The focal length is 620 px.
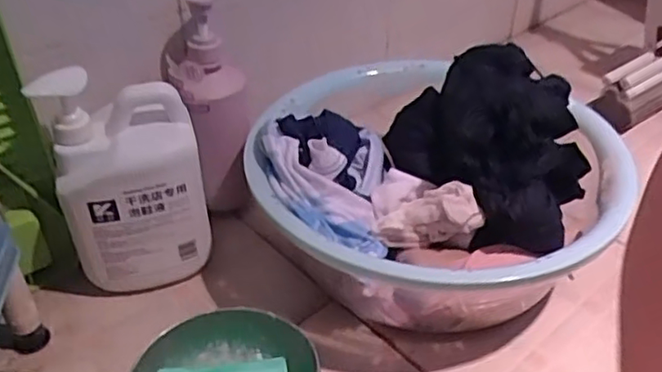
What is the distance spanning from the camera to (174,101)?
2.005 feet

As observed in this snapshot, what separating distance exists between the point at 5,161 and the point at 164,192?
0.156m

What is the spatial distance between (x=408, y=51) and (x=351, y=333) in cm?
68.0

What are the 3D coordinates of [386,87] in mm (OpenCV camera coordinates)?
(74, -133, 842)

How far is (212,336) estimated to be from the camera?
543 mm

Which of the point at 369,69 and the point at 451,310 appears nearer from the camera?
the point at 451,310

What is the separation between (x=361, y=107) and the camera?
0.911 meters

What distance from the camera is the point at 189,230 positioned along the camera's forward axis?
2.090 ft

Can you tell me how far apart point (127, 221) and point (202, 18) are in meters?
0.218

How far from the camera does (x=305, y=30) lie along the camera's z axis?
1024 millimetres

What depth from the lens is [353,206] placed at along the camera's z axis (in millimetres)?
610

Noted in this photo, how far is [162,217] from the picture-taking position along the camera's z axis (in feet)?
2.014

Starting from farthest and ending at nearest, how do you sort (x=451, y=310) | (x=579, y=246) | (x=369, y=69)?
(x=369, y=69), (x=451, y=310), (x=579, y=246)

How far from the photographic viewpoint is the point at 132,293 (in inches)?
26.05

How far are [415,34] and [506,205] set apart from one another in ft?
1.977

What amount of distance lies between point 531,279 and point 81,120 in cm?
43.4

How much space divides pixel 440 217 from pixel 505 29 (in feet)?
2.605

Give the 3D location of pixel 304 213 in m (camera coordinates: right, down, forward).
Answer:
(-0.025, 0.026, 0.578)

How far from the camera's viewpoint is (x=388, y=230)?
590mm

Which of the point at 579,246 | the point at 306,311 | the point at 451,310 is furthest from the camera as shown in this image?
the point at 306,311

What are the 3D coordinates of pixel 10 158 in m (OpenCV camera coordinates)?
(-0.308, -0.027, 0.601)

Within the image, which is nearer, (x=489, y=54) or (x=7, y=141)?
(x=7, y=141)
